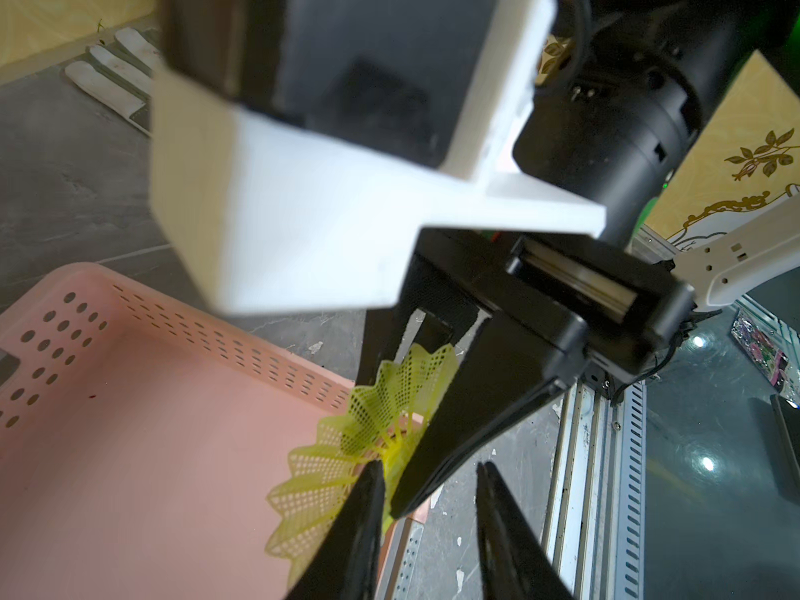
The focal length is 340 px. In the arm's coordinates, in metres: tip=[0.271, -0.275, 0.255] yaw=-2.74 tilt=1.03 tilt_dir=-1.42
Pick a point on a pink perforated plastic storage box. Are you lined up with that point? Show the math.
Pink perforated plastic storage box: pixel (114, 467)
Going straight down, the gripper lands at: (414, 480)
Error right in the image: about -0.153 m
Error up in the image: about 0.014 m
Image right, in the arm's axes = (cos(yaw), sin(yaw)) = (cos(-2.74), sin(-2.74)) = (-0.920, -0.391)
Image up, in the arm's axes = (-sin(yaw), cos(yaw)) = (0.391, -0.920)
Move = error right * image right + error up * image up = -0.153 * (-0.920, -0.391) + 0.014 * (0.391, -0.920) = (0.146, 0.047) m
New position = tip + move = (0.271, -0.275) + (0.146, 0.047) = (0.417, -0.228) m
Length of the move = sqrt(0.146^2 + 0.047^2) = 0.153 m
Lined up (within 0.02 m)? 0.153 >= 0.02, so no
